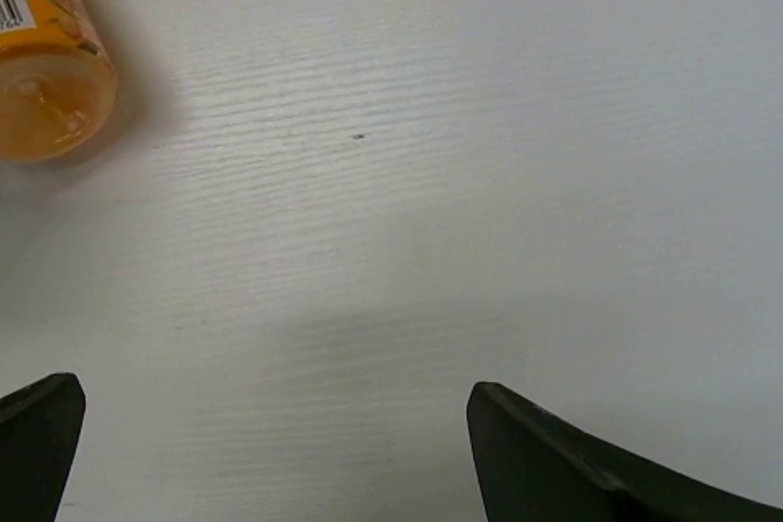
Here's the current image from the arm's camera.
Need the left-right offset of the orange bottle wrt the fingertips. I need it in cm. Positive means right.
-9.4

What forward advance puts the fingertips level with the orange bottle in cm?
13.0

